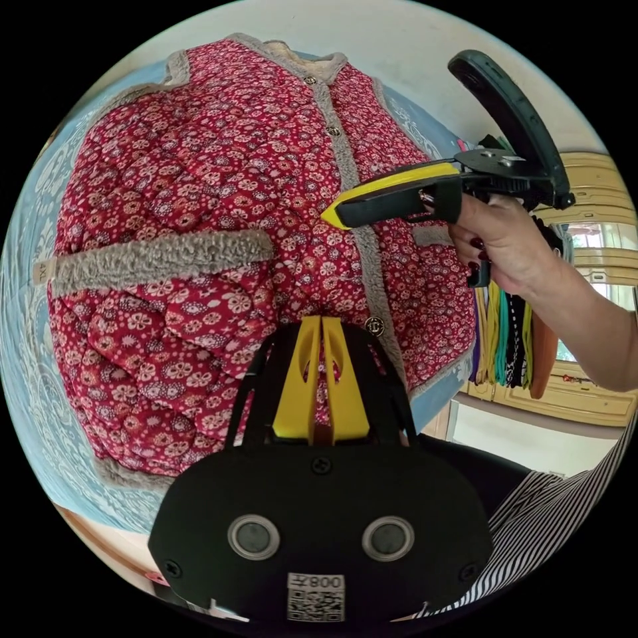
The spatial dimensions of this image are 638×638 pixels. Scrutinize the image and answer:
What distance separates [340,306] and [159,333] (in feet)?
0.663

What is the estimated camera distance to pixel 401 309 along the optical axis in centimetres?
27.9

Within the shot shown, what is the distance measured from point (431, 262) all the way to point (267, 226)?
276 mm

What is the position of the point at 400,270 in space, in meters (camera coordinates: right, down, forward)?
(0.124, -0.085, 0.274)

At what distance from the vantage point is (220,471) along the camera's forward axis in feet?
0.138

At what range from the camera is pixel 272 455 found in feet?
0.160

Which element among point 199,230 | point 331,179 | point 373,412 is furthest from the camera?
point 331,179

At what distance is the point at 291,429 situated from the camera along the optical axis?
62 millimetres

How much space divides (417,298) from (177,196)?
357 mm

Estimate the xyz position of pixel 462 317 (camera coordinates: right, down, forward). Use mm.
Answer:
(279, -14, 309)

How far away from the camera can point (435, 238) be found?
28.1cm

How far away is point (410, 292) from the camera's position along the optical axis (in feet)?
0.932

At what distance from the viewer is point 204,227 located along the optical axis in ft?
0.475

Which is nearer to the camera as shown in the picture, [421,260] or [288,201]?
[288,201]

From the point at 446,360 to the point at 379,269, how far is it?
0.243m

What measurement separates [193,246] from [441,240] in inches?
14.58

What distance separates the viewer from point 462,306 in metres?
0.303

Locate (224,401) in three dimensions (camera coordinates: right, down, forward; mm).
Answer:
(-98, 78, 164)

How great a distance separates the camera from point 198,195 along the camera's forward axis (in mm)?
135

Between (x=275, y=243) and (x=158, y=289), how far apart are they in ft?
0.408

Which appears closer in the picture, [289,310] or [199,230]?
[199,230]

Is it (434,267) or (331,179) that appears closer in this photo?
(331,179)

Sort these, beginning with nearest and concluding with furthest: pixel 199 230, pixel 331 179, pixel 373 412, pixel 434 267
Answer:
1. pixel 373 412
2. pixel 199 230
3. pixel 331 179
4. pixel 434 267
